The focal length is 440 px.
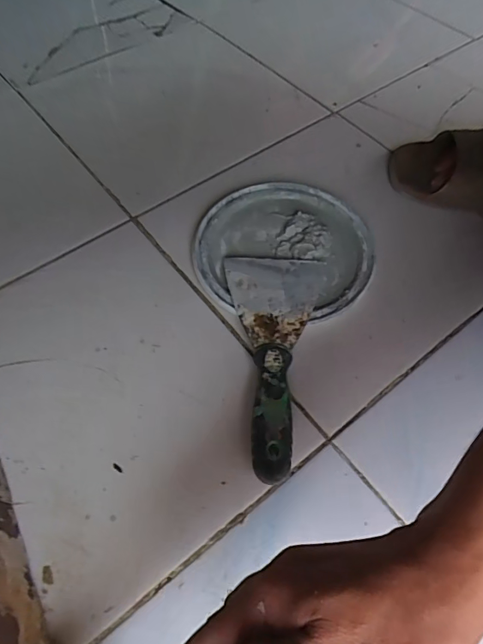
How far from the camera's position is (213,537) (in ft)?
1.023

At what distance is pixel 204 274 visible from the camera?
1.369ft

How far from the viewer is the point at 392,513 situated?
0.318 meters

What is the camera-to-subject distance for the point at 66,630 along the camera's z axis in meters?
0.283

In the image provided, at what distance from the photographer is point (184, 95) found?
1.975ft

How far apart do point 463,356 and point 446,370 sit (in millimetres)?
23

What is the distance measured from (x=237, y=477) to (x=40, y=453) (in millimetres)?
156

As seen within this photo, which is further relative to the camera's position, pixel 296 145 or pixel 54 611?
pixel 296 145

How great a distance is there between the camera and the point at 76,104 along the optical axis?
58.9 centimetres

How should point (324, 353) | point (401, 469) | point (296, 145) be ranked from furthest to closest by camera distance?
1. point (296, 145)
2. point (324, 353)
3. point (401, 469)

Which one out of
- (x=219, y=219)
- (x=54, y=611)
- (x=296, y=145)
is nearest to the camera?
(x=54, y=611)

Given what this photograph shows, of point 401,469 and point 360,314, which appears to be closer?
point 401,469

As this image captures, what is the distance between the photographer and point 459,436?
1.134ft

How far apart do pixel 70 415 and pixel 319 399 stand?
0.673ft

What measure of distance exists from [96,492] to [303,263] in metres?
0.264

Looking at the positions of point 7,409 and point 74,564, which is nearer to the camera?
point 74,564

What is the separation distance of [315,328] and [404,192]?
202 millimetres

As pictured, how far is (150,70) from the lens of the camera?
622mm

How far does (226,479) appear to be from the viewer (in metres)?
0.330

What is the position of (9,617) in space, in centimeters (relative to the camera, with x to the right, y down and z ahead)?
(-13.0, 16.6, 24.4)

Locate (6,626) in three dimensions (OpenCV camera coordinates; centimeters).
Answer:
(-12.8, 16.6, 23.7)

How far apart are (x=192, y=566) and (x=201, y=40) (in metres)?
0.680

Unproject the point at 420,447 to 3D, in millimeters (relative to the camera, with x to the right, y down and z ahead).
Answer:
(141, 99, 344)
